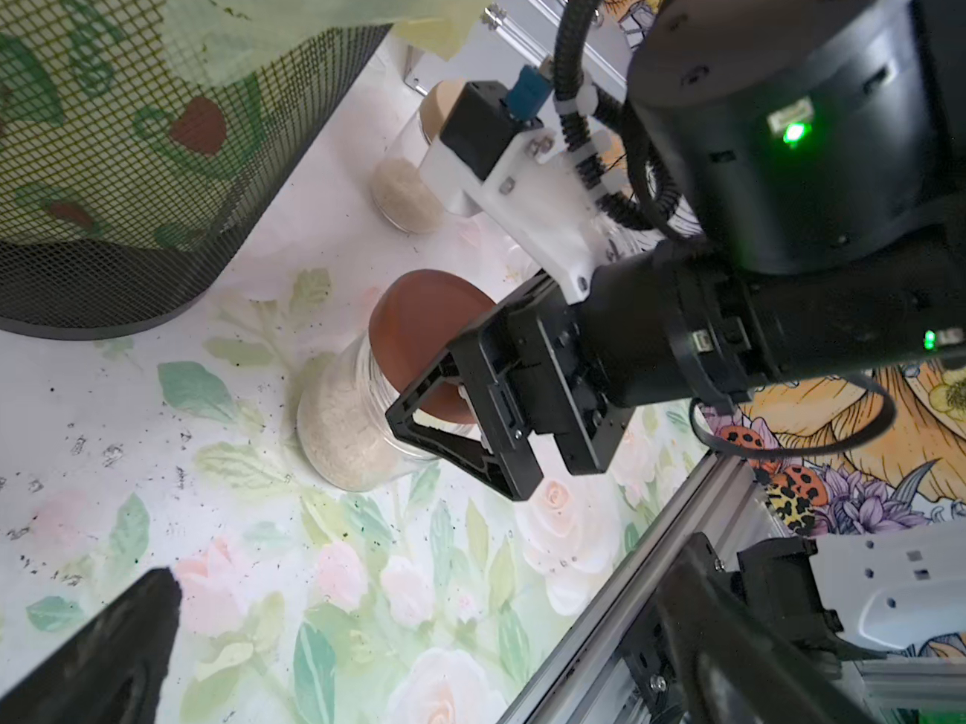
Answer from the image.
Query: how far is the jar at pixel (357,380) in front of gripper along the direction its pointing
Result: Still 16.4 cm.
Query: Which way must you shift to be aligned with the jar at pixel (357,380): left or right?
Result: From what I can see, left.
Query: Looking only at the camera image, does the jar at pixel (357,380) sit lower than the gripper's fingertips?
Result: No.
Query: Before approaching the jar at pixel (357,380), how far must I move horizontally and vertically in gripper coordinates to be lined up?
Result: Move the gripper 3.8 cm to the left and 6.3 cm down.
